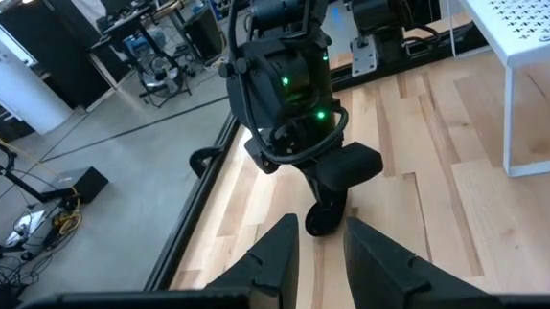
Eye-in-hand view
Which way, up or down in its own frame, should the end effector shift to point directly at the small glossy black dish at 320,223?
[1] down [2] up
[1]
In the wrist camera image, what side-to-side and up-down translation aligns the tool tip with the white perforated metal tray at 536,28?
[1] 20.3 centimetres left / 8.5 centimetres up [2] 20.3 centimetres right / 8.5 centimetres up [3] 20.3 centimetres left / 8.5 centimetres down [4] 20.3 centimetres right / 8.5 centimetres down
[2]
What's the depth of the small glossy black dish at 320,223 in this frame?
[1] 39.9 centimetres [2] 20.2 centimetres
[1]
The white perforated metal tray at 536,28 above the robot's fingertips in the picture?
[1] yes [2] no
[1]
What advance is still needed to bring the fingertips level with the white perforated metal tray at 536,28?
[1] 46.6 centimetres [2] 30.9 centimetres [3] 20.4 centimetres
[3]
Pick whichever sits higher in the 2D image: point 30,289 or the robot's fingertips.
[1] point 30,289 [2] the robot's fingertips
[2]
